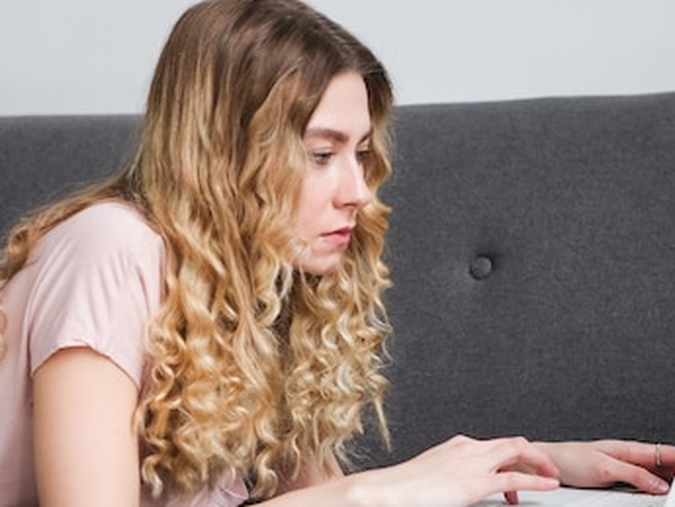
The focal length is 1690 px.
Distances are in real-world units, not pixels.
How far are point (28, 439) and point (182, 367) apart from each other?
0.21m

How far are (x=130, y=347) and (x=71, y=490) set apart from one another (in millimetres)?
149

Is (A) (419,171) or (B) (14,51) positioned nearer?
(A) (419,171)

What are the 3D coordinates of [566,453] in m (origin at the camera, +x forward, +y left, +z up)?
(1.90, -0.26, -0.22)

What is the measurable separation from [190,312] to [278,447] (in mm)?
311

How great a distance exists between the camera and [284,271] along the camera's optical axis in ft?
6.27

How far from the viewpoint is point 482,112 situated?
2.23 metres

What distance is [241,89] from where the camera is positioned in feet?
5.77

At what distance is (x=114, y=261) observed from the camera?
5.43ft

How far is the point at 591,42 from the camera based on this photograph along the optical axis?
2.47m

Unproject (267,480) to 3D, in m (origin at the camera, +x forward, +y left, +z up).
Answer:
(1.91, 0.08, -0.26)

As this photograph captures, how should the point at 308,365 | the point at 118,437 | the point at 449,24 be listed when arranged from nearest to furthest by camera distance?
the point at 118,437, the point at 308,365, the point at 449,24

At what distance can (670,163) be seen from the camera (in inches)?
83.3

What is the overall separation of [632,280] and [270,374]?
510mm

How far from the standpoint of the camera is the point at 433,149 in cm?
223

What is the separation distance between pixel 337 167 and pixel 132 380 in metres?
0.34

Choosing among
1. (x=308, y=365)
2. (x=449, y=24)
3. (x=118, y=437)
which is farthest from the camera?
(x=449, y=24)

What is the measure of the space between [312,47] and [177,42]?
145 millimetres

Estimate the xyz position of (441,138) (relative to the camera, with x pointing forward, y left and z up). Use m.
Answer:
(2.23, -0.14, 0.15)

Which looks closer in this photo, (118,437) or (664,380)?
(118,437)

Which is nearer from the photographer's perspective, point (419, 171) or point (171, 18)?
point (419, 171)

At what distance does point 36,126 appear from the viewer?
239cm

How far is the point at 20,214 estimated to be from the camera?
2.34 m
